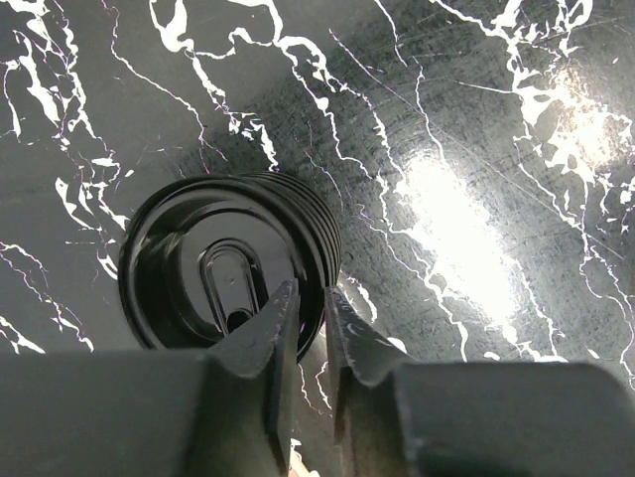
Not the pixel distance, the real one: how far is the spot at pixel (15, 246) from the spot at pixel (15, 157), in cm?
5.8 centimeters

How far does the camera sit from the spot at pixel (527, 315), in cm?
25.6 centimeters

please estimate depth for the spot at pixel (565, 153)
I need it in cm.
22.9 centimeters

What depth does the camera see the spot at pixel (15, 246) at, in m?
0.248 meters

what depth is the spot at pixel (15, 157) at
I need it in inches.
9.2 inches

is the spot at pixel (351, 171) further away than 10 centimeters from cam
yes

